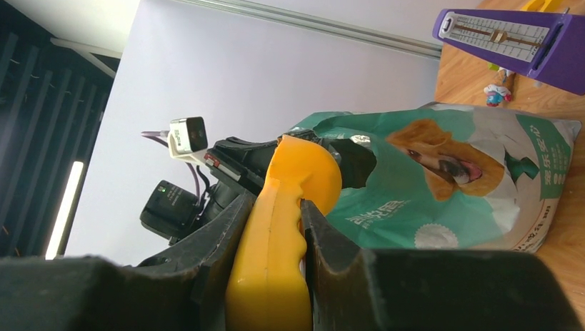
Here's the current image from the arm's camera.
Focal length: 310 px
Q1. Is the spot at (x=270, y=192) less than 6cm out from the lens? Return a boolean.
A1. false

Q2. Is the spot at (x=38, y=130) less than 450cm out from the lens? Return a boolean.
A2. true

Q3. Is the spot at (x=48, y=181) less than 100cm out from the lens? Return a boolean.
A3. false

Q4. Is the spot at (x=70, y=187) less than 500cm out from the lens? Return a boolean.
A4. true

